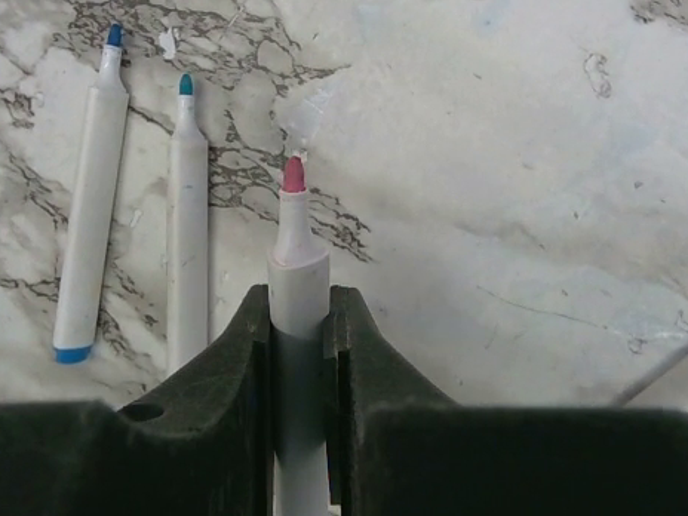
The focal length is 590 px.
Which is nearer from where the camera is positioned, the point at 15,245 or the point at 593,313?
the point at 593,313

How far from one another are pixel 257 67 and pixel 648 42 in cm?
11.0

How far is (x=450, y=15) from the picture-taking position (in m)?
0.162

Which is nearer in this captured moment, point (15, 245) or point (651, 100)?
point (651, 100)

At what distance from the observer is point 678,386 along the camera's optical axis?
6.59 inches

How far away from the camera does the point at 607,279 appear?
0.548 feet

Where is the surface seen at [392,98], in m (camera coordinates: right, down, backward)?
(0.014, -0.047, -0.169)

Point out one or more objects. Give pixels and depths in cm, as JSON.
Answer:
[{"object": "uncapped pen", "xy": [297, 297], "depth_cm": 11.7}]

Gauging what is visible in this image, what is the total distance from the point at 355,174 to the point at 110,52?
0.278 feet

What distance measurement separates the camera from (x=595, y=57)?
15.7cm

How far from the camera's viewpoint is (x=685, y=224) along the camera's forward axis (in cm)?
16.0

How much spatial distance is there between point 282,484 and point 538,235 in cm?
9.8

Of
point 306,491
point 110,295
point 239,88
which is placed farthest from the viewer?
point 110,295

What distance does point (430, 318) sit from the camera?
178mm

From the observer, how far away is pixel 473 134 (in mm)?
167

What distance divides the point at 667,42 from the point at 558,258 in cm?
6.5

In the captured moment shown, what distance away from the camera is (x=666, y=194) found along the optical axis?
0.160 meters

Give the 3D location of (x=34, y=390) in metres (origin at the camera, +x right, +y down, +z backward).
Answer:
(-0.112, 0.048, -0.211)
